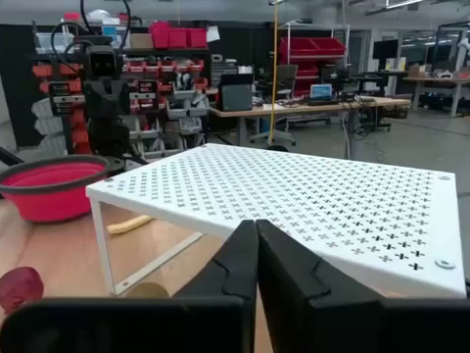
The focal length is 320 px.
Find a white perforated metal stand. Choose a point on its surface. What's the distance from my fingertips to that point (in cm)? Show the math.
Where the fingertips would meet: pixel (253, 231), depth ≈ 10.9 cm
White perforated metal stand: pixel (368, 212), depth ≈ 25.0 cm
Forward = object depth - fingertip depth = 25.0 - 10.9 = 14.1 cm
Right of the fingertips ≈ 10.6 cm
Down from the fingertips ≈ 0.9 cm
Distance = √(forward² + right² + down²) = √(14.1² + 10.6² + 0.9²) = 17.7 cm
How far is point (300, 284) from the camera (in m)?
0.062
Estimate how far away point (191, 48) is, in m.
2.262
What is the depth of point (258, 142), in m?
4.112
